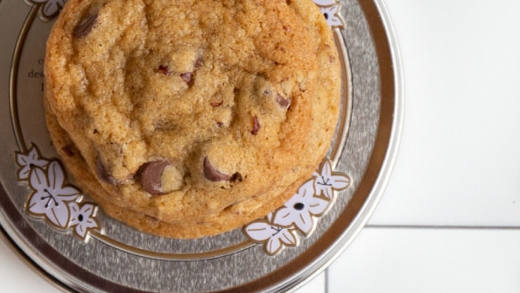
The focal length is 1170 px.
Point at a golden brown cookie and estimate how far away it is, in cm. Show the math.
Position in the image: (192, 87)
Opposite edges: (45, 69), (338, 106)
Apparent size = √((338 - 45)² + (106 - 69)²) = 295 px
Physical size ≈ 7.2 cm
Depth = focal length × physical size / apparent size = 1170 × 7.2 / 295 = 28.6 cm
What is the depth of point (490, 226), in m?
0.333
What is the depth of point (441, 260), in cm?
33.2
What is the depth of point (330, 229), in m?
0.318
